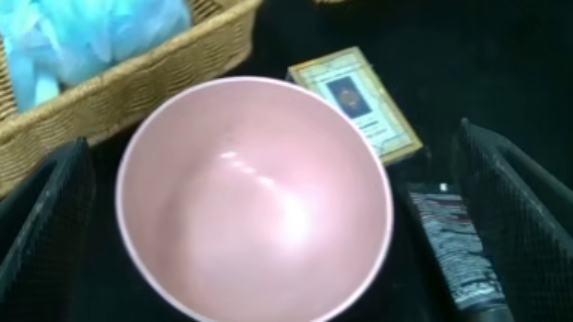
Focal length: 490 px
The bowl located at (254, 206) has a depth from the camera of 321 millimetres.
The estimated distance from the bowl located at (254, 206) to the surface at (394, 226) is 100 millimetres.
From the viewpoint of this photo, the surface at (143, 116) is 340 millimetres away.
